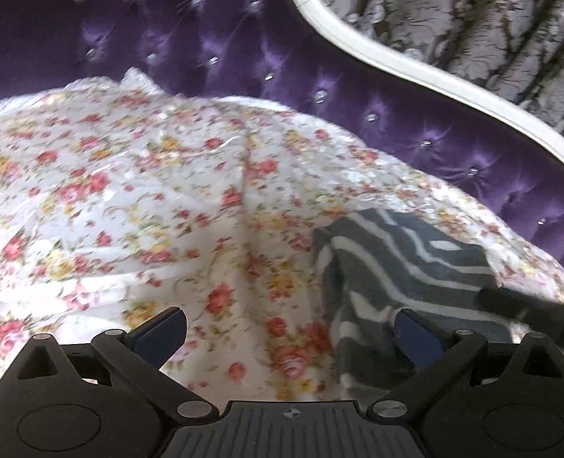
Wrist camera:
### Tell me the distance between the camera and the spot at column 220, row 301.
222 mm from the camera.

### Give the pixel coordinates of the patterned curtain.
column 495, row 18

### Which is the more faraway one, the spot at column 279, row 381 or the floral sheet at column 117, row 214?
I think the floral sheet at column 117, row 214.

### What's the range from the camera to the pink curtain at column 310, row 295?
I can't tell, because I don't see any pink curtain.

